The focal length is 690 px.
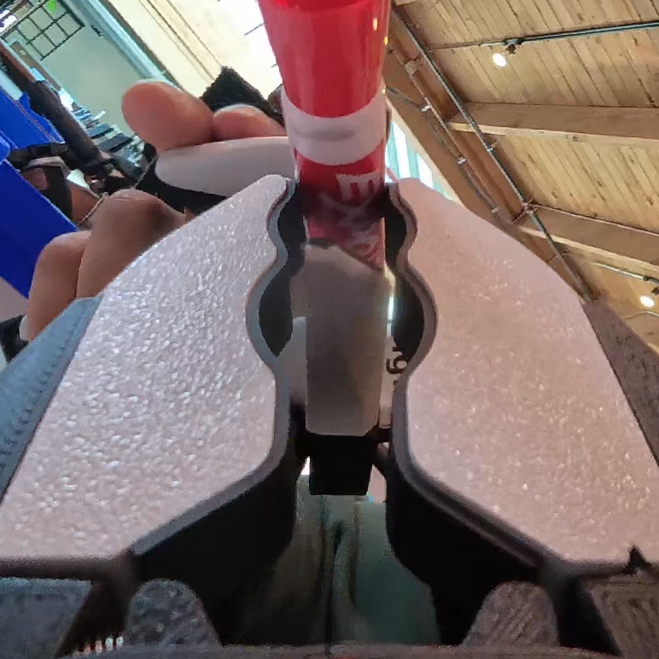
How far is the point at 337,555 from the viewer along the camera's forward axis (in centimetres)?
40.6

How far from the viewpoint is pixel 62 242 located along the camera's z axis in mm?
207

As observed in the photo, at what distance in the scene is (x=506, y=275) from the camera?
0.10 meters

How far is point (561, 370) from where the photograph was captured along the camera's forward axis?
85 millimetres

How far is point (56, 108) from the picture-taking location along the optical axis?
0.92 meters

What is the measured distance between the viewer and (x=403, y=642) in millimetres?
380

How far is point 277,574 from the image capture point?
376mm

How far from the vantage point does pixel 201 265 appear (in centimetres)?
10.2
